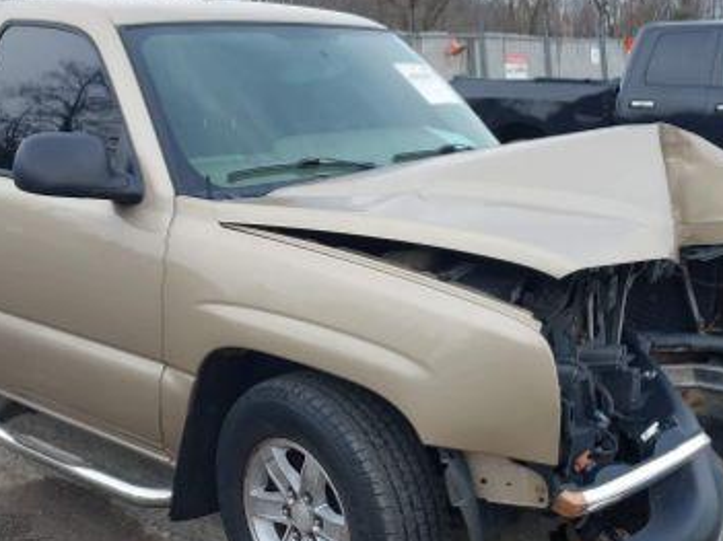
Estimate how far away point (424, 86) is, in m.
4.328
